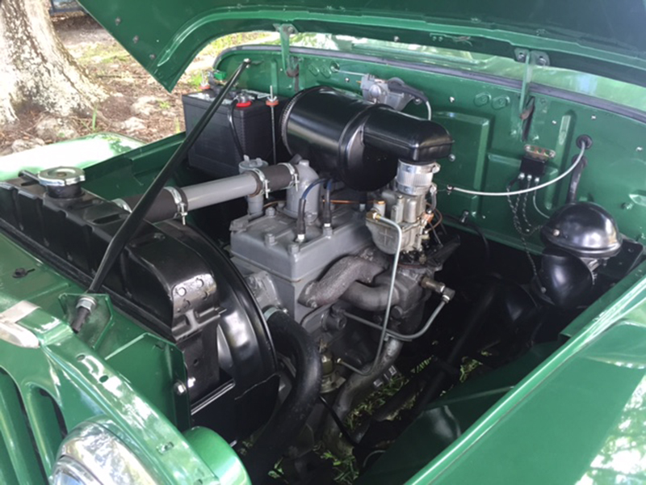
Depth estimate for the carburetor at (404, 207), please.
Answer:
roughly 1.72 m
what is distance of the battery at (222, 134) to the camera
Answer:
roughly 2.01 m
Which has more distance from the camera: the hood prop rod at (151, 197) or the silver metal pipe at (388, 304)?
Answer:
the silver metal pipe
How far away from the viewer does the metal bracket at (528, 73) sit?
Answer:
roughly 1.72 m
